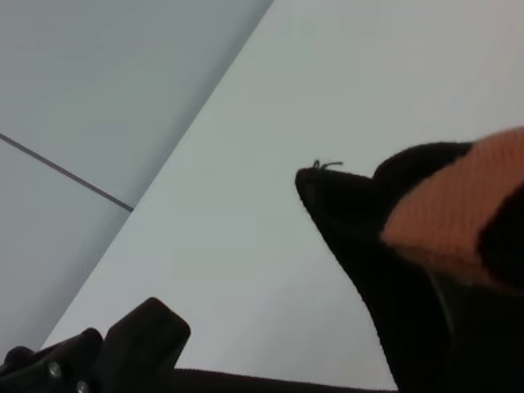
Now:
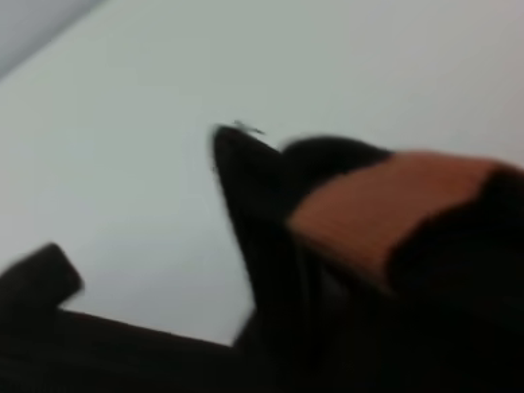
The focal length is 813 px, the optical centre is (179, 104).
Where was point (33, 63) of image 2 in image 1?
[181, 152]
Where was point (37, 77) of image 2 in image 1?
[188, 163]
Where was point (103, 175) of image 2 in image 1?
[272, 235]
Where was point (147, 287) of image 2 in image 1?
[344, 329]
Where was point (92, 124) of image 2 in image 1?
[248, 190]
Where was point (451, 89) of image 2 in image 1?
out of view
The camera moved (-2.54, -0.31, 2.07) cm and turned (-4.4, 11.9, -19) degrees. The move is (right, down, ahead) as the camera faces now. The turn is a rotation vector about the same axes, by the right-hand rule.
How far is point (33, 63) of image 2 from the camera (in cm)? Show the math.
In image 1: (181, 152)
Lens distortion: small
Corrected for the turn = (181, 152) rotated by (4.4, -11.9, 19) degrees = (7, 61)
Shift in x = 7 - 33 = -26 px
Pixels from centre = 7 - 179 = -172 px
Depth = (focal length * move right - pixels from centre * move ahead) / shift = (813 * (-2.54) - (-172) * 2.07) / (-26) = (-2065.02 - (-356.04)) / (-26) = -1708.98 / (-26) = 65.7 cm
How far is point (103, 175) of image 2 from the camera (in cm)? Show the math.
In image 1: (272, 235)
Lens distortion: small
Corrected for the turn = (272, 235) rotated by (4.4, -11.9, 19) degrees = (68, 168)
Shift in x = 68 - 103 = -35 px
Pixels from centre = 68 - 179 = -111 px
Depth = (focal length * move right - pixels from centre * move ahead) / shift = (813 * (-2.54) - (-111) * 2.07) / (-35) = (-2065.02 - (-229.77)) / (-35) = -1835.25 / (-35) = 52.4 cm
